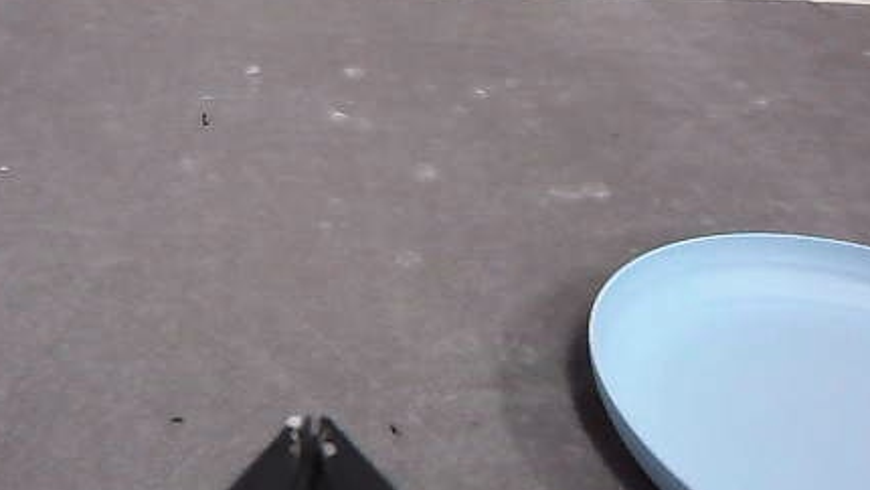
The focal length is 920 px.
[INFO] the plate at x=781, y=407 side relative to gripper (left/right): right
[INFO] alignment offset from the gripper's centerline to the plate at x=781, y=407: 168 millimetres right; 92 millimetres down
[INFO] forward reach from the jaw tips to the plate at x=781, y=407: 176 millimetres
